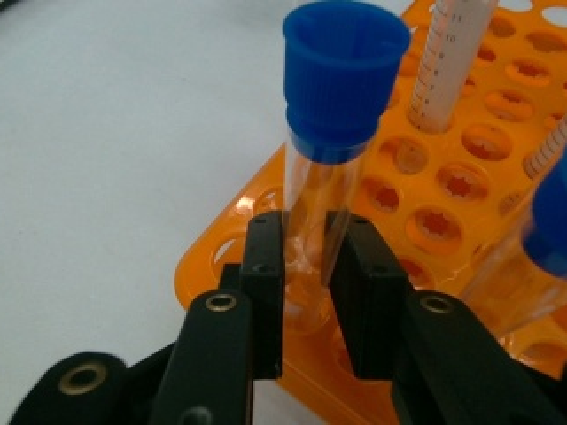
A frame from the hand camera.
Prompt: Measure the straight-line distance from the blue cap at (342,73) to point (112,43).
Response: 26.7 centimeters

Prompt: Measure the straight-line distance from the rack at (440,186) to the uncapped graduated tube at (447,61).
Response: 4.1 centimeters

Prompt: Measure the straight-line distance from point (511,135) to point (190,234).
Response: 13.9 centimeters

